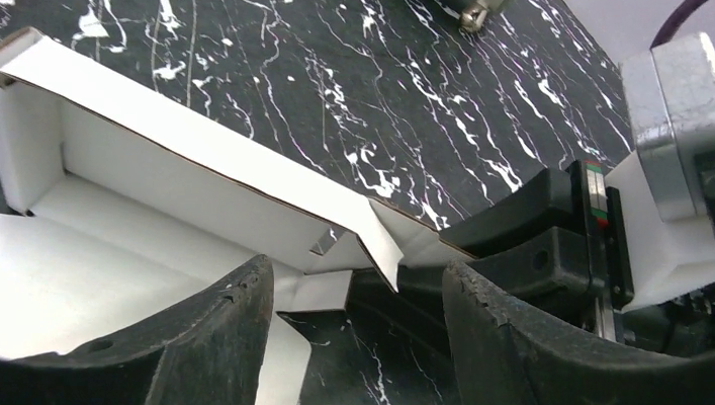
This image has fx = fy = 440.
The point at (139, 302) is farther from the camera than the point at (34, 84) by 5.8 cm.
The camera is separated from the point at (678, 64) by 12.4 cm.
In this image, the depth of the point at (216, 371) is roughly 9.2 cm.
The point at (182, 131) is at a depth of 14.7 cm.
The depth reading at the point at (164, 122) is 14.5 cm.
